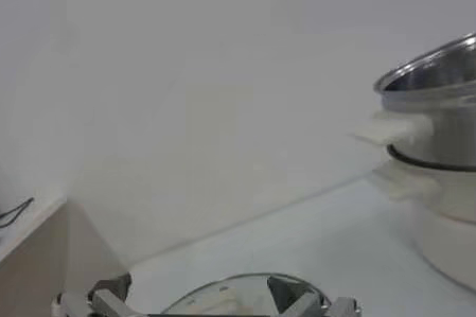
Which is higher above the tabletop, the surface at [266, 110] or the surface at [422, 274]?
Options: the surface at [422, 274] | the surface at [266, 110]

the surface at [266, 110]

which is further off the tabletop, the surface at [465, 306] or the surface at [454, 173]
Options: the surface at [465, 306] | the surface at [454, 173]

the surface at [454, 173]

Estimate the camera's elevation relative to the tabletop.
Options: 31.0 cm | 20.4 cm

31.0 cm

